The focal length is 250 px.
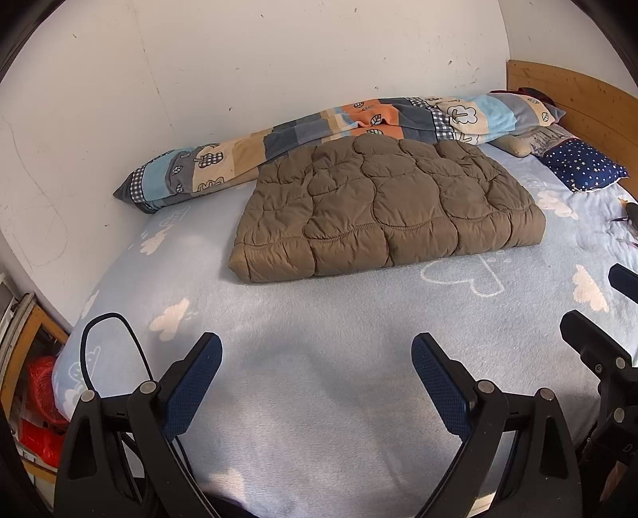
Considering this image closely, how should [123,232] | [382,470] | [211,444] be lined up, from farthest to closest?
[123,232] > [211,444] > [382,470]

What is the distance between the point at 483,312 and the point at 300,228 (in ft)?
0.918

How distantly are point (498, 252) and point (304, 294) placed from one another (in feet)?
1.079

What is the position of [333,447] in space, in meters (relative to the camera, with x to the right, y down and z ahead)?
(0.016, 0.180, 0.197)

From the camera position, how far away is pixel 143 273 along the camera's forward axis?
53.1cm

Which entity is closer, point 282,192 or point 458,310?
point 458,310

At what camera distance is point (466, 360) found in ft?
0.747

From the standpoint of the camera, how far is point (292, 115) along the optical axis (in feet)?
3.478

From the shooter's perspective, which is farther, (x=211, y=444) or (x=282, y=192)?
(x=282, y=192)

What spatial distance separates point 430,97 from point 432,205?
0.939 m

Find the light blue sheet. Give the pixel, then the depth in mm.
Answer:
[319, 319], 322 mm

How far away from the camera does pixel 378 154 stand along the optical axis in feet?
1.369

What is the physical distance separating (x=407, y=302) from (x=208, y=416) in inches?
11.67

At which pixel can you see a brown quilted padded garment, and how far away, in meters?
(383, 207), 0.311 meters

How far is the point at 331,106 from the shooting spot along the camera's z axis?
3.376ft

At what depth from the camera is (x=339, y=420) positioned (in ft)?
0.716

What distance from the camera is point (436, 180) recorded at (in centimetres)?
33.4

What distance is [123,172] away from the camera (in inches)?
28.79

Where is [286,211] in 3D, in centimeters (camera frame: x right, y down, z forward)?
(-4.9, -8.7, 38.2)
